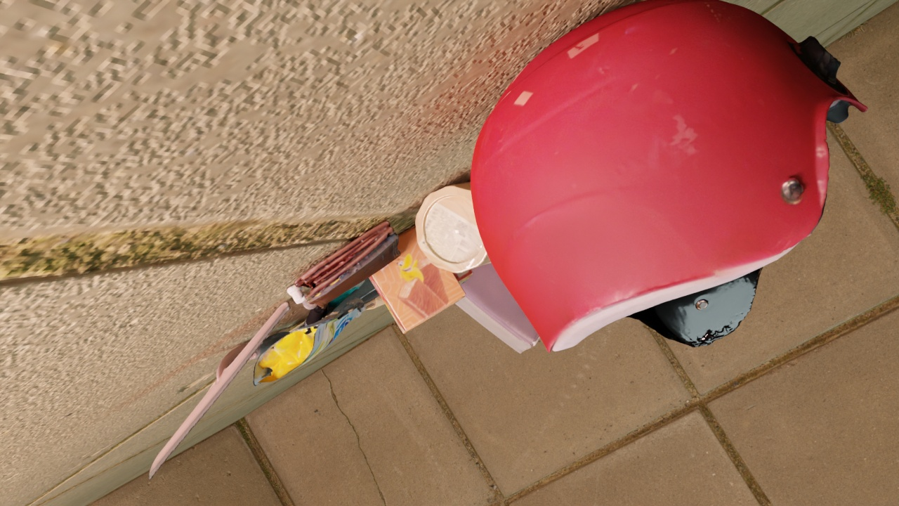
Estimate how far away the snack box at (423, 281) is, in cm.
73.2
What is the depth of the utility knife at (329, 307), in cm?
85.6
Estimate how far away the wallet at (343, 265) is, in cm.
61.9
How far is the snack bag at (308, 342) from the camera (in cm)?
77.2
